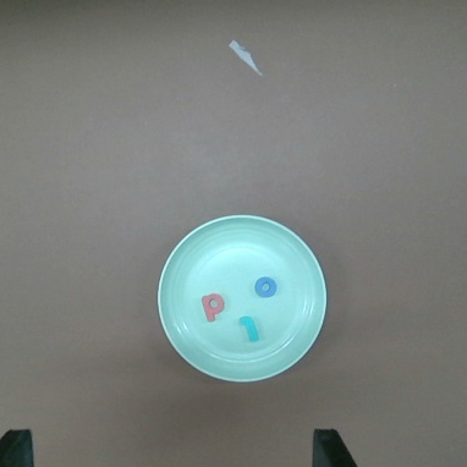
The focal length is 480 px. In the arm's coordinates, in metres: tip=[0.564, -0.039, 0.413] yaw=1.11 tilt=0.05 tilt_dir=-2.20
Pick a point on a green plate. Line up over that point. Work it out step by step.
Green plate: pixel (242, 356)
Spot straight below the gripper: (214, 284)
Gap right in the image ≈ 0.033 m
Gap up in the image ≈ -0.086 m
Image right, in the arm's axes = (cos(yaw), sin(yaw)) = (cos(1.11), sin(1.11)) = (0.445, 0.896)
Image up, in the arm's axes = (-sin(yaw), cos(yaw)) = (-0.896, 0.445)
Move = gap right * image right + gap up * image up = 0.033 * (0.445, 0.896) + (-0.086) * (-0.896, 0.445) = (0.092, -0.009) m
Goal = tip + move = (0.564, -0.039) + (0.092, -0.009) = (0.656, -0.048) m
Length of the move = sqrt(0.092^2 + (-0.009)^2) = 0.092 m
Lined up to begin with (within 0.02 m)? 0.092 >= 0.02, so no
